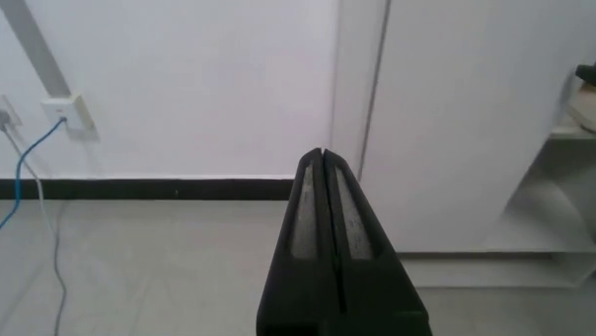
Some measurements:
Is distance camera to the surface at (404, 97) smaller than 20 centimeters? no
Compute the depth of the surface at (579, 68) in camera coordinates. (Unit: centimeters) 32 centimeters
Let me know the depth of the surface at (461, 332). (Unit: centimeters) 54 centimeters
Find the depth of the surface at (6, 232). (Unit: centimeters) 66 centimeters
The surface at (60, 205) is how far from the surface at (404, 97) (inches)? 30 inches
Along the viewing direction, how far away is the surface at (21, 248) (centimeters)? 64 centimeters
